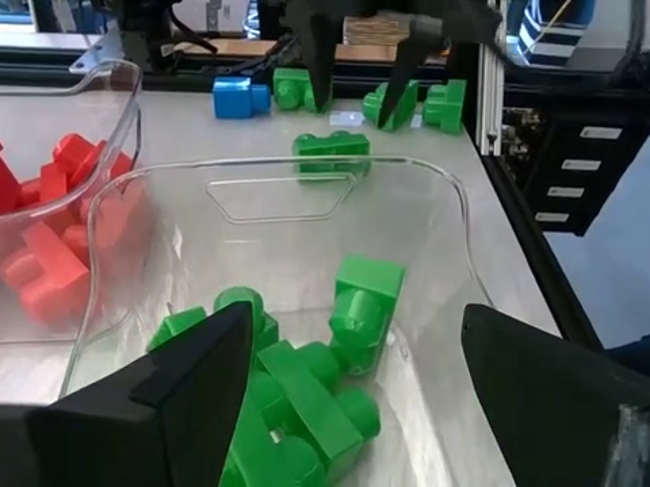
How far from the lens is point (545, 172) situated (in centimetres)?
54.5

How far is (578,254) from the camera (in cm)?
146.5

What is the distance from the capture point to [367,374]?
0.847 ft

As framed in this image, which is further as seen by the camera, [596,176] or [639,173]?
[639,173]

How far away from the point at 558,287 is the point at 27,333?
350 millimetres

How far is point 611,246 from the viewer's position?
1504 millimetres

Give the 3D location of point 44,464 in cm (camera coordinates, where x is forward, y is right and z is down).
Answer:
(3.8, -2.5, 2.0)

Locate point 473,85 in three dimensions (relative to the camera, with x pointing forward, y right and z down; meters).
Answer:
(0.456, 0.151, -0.161)

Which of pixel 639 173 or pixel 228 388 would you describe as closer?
pixel 228 388

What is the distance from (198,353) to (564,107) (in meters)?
0.543

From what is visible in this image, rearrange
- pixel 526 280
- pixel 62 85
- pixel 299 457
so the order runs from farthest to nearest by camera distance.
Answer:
pixel 62 85 → pixel 526 280 → pixel 299 457

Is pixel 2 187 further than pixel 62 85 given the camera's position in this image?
No

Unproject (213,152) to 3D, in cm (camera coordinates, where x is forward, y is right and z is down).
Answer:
(41.7, -10.7, -8.8)

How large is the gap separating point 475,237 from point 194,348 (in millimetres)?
311

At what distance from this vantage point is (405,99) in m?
0.462

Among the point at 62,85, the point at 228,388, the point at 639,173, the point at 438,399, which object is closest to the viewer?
the point at 228,388

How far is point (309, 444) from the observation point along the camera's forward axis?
0.611ft

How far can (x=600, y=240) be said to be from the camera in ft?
5.000

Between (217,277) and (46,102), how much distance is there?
0.638 ft

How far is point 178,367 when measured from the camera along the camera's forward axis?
7.0cm

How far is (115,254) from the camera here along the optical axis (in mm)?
261

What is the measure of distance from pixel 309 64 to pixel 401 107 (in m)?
0.146

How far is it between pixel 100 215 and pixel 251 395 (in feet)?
0.402
